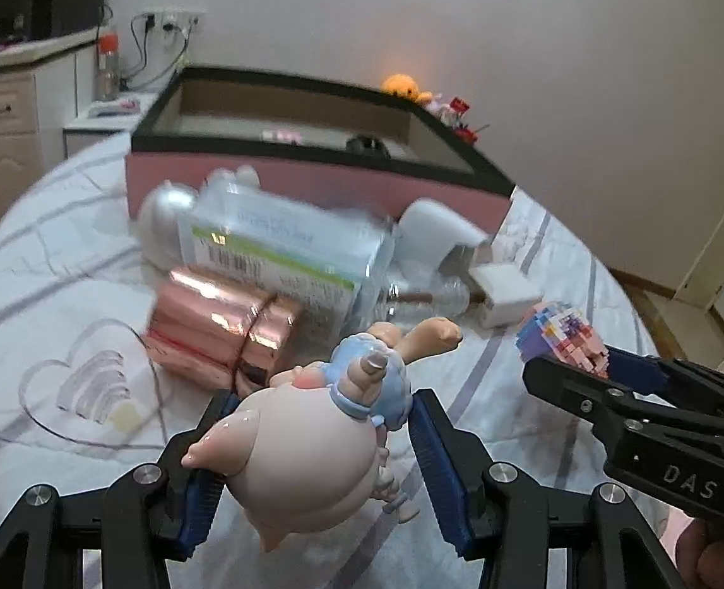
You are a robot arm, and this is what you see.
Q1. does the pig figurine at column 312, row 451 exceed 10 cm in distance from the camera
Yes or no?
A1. no

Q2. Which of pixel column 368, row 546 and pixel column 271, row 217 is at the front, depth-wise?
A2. pixel column 368, row 546

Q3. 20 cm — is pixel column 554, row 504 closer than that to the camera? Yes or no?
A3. yes

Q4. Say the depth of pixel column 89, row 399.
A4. 12.2 cm

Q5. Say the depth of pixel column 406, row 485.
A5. 14.1 cm

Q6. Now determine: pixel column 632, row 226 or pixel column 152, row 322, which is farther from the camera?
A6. pixel column 632, row 226

